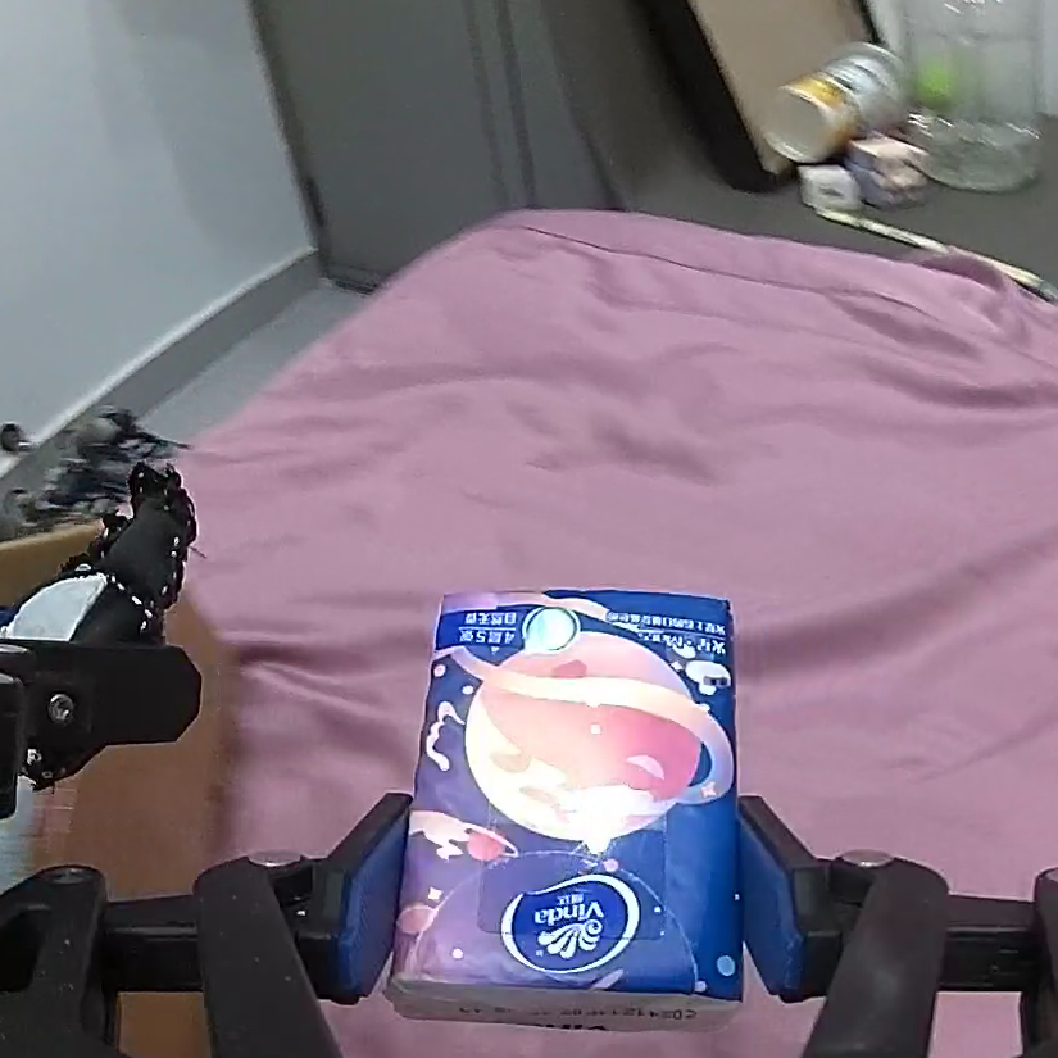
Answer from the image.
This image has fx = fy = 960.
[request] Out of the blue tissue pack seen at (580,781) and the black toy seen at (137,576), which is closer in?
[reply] Going with the blue tissue pack.
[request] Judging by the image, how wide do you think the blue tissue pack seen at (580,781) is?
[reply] That'd be about 0.046 m.
